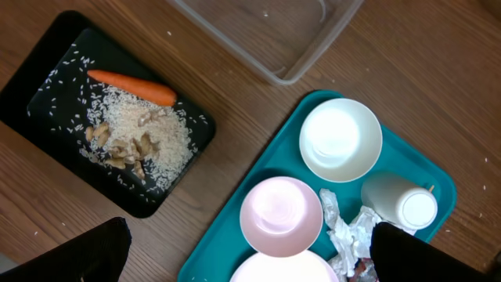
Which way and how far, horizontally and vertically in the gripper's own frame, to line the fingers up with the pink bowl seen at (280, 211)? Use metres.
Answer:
The alignment correction needed for the pink bowl seen at (280, 211) in gripper coordinates is 0.047 metres to the right and 0.208 metres down.
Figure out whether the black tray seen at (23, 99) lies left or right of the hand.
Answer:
Left, no doubt.
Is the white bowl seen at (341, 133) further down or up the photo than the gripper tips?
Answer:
In the photo, the white bowl seen at (341, 133) appears further up.
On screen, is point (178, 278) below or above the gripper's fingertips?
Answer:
In the photo, point (178, 278) is below the gripper's fingertips.
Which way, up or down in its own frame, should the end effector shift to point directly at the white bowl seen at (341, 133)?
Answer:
To aim directly at the white bowl seen at (341, 133), the end effector must shift, in its own frame, down.
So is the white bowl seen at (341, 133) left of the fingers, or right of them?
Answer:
Right, no doubt.
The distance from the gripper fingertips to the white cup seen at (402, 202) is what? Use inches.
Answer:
My estimate: 12.3 inches.
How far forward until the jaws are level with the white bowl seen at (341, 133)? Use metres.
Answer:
About 0.291 metres along the axis.
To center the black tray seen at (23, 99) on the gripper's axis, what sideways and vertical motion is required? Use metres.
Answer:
Go 0.339 metres to the left and 0.036 metres down.
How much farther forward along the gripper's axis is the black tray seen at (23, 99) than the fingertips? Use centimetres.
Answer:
29.3 centimetres.
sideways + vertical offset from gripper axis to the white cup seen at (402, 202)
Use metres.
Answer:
Aligning the claw with the white cup seen at (402, 202) in the tool frame takes 0.199 metres to the right and 0.145 metres down.
